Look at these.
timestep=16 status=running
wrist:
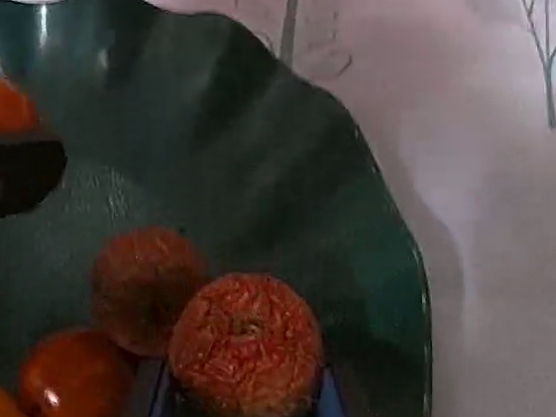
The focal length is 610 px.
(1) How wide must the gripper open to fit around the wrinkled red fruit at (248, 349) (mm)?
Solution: 32 mm
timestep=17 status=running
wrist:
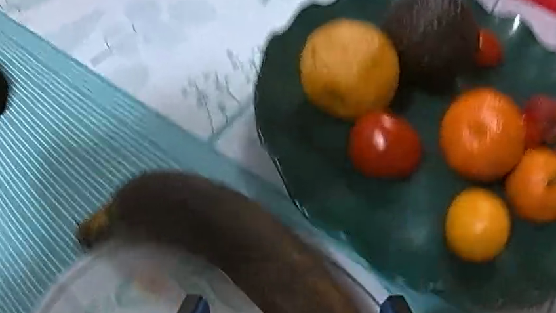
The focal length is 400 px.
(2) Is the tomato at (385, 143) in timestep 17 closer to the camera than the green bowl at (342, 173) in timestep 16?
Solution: no
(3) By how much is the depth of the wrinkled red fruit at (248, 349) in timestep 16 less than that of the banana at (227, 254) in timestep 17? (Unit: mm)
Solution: 53 mm
